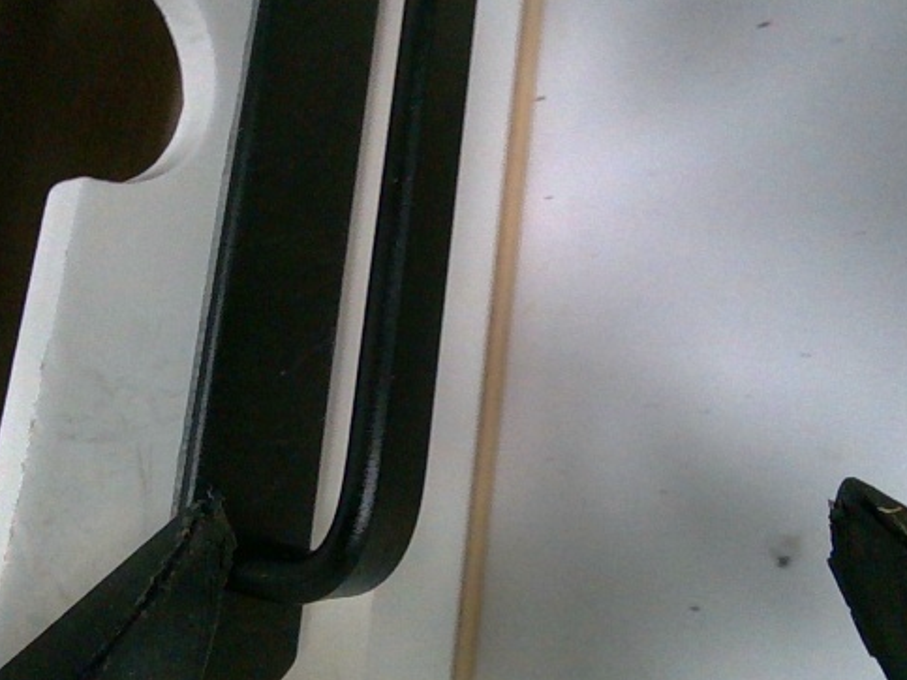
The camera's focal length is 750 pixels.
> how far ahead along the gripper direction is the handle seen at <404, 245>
3.1 centimeters
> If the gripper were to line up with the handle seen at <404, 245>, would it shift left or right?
left
